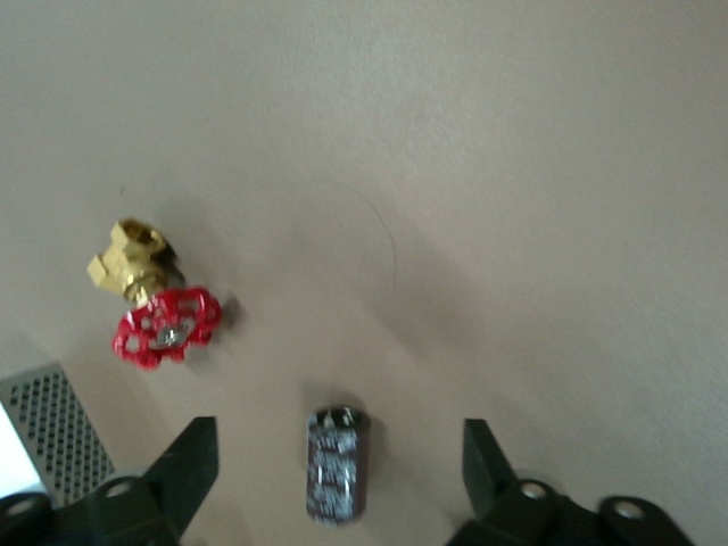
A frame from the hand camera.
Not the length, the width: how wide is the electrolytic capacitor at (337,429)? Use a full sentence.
For the electrolytic capacitor at (337,429), the width is 2.7 centimeters.

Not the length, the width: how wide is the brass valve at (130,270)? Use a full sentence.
For the brass valve at (130,270), the width is 3.3 centimeters.

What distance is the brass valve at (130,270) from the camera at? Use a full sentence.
In camera coordinates, the brass valve at (130,270) has a depth of 22.0 centimeters.

